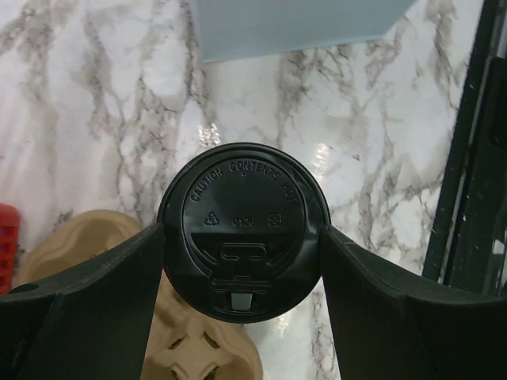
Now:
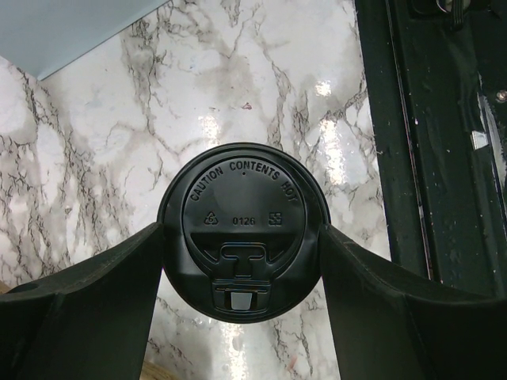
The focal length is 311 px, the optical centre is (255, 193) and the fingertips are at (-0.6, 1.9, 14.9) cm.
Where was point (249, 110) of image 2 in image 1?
[357, 160]
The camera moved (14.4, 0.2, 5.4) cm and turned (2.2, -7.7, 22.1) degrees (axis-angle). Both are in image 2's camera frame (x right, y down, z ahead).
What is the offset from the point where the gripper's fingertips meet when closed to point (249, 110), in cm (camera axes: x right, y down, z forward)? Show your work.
Same point in image 1: (357, 160)
Lens distortion: small
Corrected for the turn = (357, 160) rotated by (-2.2, 7.7, -22.1) degrees = (385, 125)
Shift in x = 385 - 249 = 136 px
Pixels from centre = 385 - 255 = 130 px
Depth = (focal length × move right - pixels from centre × move ahead) / shift = (311 × 14.4 - 130 × 5.4) / 136 = (4478.4 - 702) / 136 = 3776.4 / 136 = 27.8 cm
Right of the camera = (x - centre x) × depth / focal length = (249 - 255) × 27.8 / 311 = -0.5 cm
Down from the camera = (y - centre y) × depth / focal length = (110 - 193) × 27.8 / 311 = -7.4 cm
Offset = (right, down, depth) - fingertips = (-0.5, -7.4, 27.8) - (-0.6, 1.9, 14.9) = (0.1, -9.3, 12.9) cm
Is that point where the fingertips would close? no
